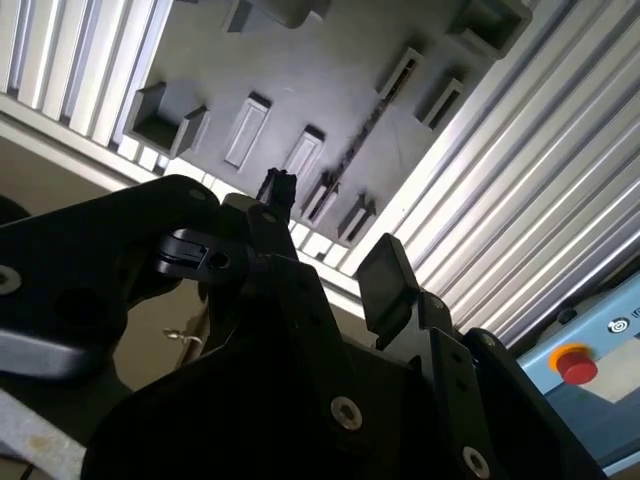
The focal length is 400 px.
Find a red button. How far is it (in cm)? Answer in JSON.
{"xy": [576, 369], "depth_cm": 33.7}
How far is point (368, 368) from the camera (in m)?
0.09
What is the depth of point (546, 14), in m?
0.26
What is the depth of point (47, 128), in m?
0.32
